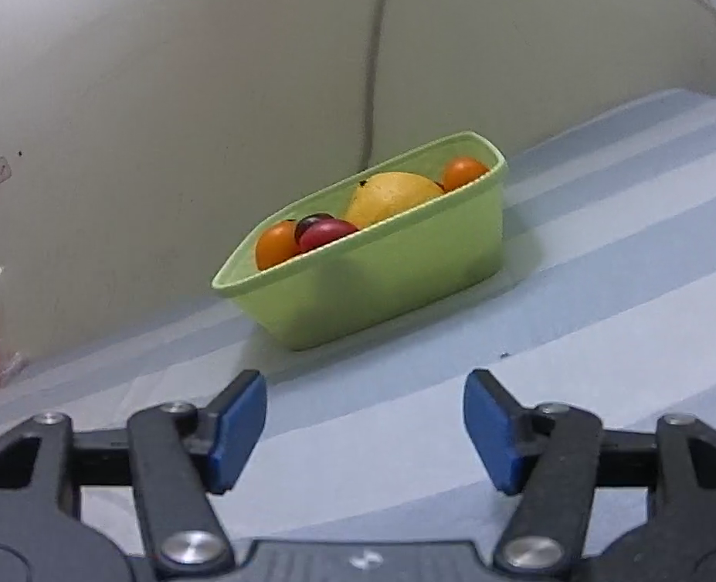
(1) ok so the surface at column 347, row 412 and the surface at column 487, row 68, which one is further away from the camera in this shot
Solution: surface at column 487, row 68
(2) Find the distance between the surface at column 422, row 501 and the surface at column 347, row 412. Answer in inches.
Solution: 2.9
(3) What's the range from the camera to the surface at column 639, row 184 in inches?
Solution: 12.1
